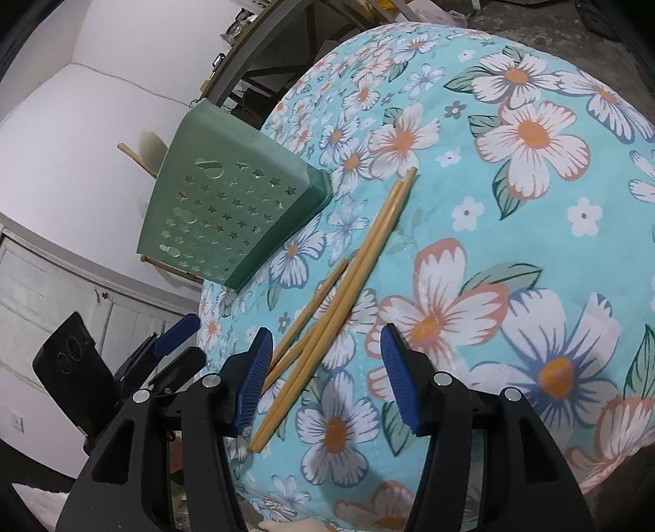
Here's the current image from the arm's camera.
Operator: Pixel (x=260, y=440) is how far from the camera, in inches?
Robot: Somewhere near 6.3 inches.
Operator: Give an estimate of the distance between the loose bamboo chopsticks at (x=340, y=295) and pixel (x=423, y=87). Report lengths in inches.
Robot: 7.1 inches
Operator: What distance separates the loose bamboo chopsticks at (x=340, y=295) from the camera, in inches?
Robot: Somewhere near 6.0 inches.
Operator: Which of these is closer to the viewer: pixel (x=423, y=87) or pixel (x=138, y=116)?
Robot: Pixel (x=423, y=87) is nearer the lens.
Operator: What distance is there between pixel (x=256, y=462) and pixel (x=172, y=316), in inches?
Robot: Straight line: 64.8 inches.
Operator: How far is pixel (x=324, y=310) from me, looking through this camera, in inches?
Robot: I'd estimate 6.4 inches.
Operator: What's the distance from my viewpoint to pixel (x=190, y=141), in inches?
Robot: That's 6.0 inches.
